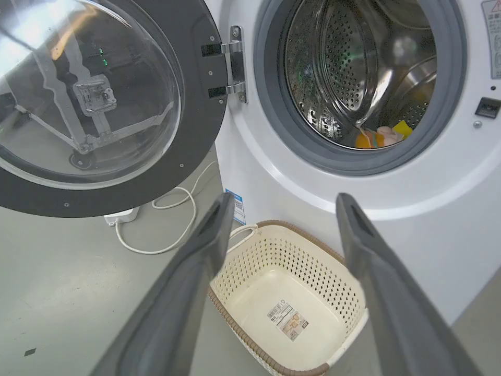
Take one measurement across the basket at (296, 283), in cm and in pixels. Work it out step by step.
True size ~ 24.9 cm
Endpoints: (240, 340), (331, 249)
Size in the image = sqrt((331 - 240)**2 + (340 - 249)**2) = 129 px
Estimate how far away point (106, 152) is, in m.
0.390
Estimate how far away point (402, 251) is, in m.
0.447
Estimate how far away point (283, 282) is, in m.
0.649
